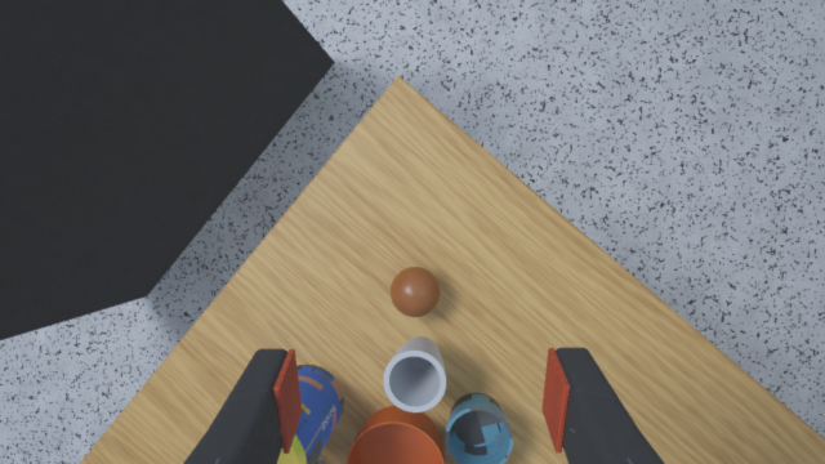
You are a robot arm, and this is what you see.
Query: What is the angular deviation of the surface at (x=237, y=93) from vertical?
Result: ~0°
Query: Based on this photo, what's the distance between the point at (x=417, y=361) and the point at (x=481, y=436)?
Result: ~8.7 cm
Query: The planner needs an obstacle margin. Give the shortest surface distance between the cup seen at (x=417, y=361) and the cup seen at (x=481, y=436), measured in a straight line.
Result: ~2.7 cm
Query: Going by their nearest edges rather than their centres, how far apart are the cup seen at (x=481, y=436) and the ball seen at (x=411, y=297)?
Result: ~8.1 cm
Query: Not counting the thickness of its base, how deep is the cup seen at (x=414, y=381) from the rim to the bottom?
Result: ~6.5 cm
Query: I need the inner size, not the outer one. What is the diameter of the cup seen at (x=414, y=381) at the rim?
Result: ~3.9 cm
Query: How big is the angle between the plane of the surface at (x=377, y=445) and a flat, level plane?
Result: ~0°
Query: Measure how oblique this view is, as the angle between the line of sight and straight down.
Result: ~6°
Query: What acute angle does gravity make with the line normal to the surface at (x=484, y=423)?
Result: ~0°
